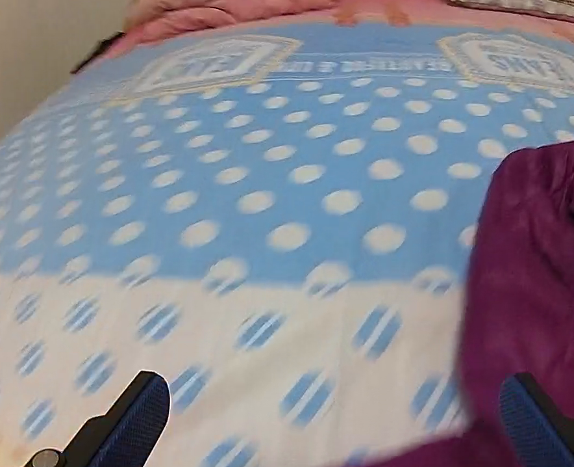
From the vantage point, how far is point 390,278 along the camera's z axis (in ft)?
0.834

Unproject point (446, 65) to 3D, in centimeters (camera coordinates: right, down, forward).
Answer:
(23.4, -25.8, 53.7)

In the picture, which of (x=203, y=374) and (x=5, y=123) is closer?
(x=203, y=374)

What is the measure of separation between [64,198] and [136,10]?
86.0 cm

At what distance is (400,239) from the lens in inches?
10.98

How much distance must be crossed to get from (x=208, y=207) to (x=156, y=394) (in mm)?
254

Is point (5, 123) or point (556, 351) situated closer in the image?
point (556, 351)

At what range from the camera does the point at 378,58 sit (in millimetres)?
578

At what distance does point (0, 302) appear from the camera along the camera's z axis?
0.992 feet

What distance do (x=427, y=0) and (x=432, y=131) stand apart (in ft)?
2.738

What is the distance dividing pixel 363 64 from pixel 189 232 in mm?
402

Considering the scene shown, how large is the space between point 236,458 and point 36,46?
2.090 meters

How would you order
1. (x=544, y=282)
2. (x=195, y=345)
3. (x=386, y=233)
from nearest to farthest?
(x=544, y=282) → (x=195, y=345) → (x=386, y=233)

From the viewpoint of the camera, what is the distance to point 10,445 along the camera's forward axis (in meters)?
0.199

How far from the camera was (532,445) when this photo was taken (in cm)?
7.2

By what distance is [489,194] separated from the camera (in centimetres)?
24.0

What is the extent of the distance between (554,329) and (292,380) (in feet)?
0.479

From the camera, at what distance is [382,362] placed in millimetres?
211

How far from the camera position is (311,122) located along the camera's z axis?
432 millimetres

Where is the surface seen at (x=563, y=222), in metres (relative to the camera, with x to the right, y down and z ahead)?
(0.192, -0.010, 0.232)

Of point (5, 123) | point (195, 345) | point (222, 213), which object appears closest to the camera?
point (195, 345)

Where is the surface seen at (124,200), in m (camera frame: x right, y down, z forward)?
(-0.162, -0.034, 0.377)

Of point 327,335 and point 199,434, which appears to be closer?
point 199,434
